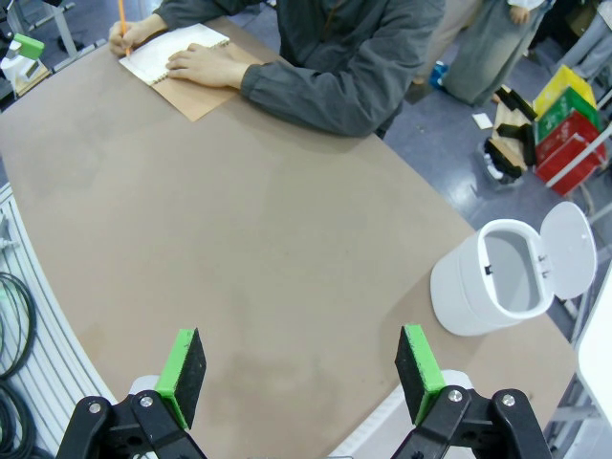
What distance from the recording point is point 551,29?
270.9 cm

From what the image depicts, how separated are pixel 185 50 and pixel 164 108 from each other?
173 millimetres

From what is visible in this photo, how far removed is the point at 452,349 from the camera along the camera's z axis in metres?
0.466

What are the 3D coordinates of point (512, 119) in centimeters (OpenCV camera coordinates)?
(142.8, -82.5, 201.1)

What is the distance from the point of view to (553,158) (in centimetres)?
170.2

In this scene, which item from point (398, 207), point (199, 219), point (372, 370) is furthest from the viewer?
point (398, 207)

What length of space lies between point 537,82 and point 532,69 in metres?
0.210

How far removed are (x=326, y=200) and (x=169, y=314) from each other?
287 millimetres

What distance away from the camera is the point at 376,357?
17.78 inches

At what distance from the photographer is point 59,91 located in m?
0.565

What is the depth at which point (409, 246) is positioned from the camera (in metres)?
0.524

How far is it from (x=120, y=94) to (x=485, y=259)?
0.685 metres

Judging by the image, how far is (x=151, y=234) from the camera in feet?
1.565

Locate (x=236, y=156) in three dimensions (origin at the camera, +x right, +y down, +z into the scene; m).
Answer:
(-0.112, -0.133, 0.547)

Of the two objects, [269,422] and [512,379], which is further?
[512,379]

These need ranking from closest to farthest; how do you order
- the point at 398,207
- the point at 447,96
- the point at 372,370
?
1. the point at 372,370
2. the point at 398,207
3. the point at 447,96

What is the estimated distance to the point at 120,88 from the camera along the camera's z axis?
581 millimetres

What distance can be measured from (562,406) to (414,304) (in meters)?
1.626

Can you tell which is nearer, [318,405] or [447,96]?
[318,405]

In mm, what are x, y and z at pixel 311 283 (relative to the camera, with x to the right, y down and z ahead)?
(8, 63, 481)

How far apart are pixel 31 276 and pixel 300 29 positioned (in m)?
0.784

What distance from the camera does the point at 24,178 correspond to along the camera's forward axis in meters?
0.480
